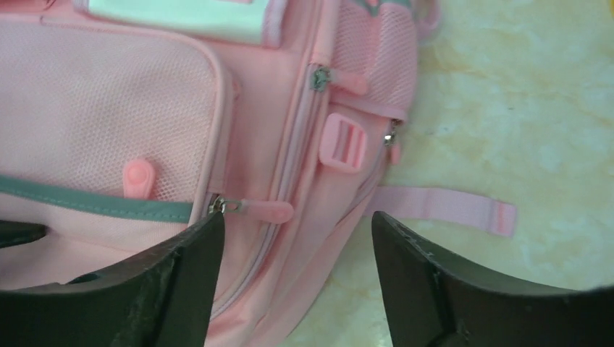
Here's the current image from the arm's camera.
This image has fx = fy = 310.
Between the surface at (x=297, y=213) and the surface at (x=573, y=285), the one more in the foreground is the surface at (x=297, y=213).
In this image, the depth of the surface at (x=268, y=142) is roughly 18 centimeters.
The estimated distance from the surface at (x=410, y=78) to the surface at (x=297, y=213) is 13 centimeters.
